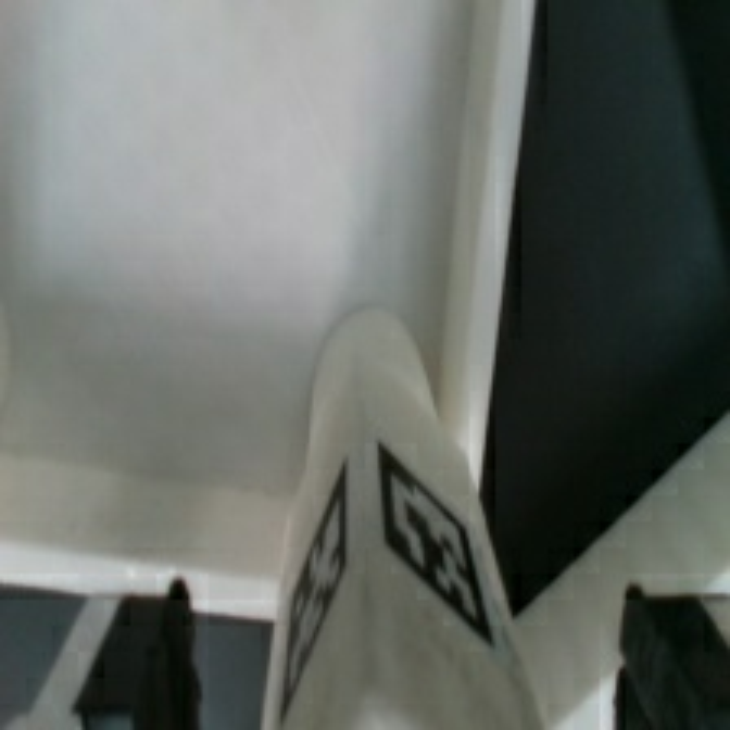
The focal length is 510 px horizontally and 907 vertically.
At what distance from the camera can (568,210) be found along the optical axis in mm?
143

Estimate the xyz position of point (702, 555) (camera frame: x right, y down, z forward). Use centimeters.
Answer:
(9.2, 3.1, 14.3)

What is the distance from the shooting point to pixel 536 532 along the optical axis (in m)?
0.162

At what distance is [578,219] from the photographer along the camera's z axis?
14.4cm

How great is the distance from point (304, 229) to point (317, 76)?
0.023 meters

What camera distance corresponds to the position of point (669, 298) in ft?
0.489

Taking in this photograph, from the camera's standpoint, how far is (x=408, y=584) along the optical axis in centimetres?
7.2

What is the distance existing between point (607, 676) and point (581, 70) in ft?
0.302

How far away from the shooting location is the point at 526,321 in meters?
0.149

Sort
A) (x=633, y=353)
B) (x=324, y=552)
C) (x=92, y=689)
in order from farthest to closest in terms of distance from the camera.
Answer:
(x=633, y=353) > (x=324, y=552) > (x=92, y=689)

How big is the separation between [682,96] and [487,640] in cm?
11.1

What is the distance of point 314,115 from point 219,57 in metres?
0.025

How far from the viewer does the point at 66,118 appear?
133 millimetres

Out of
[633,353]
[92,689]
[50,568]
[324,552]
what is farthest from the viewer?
[633,353]

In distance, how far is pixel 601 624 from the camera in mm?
150

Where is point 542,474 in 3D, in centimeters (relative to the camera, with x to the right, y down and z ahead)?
(5.3, 2.0, 15.8)

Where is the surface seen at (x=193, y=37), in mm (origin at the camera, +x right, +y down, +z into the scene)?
(-45, -46, 131)

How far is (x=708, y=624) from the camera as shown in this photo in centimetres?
7.4

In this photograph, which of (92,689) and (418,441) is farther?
(418,441)

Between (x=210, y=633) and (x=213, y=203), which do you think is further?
(x=210, y=633)

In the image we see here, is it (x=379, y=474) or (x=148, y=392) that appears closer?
(x=379, y=474)

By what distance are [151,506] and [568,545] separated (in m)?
0.127

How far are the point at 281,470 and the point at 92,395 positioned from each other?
0.054m
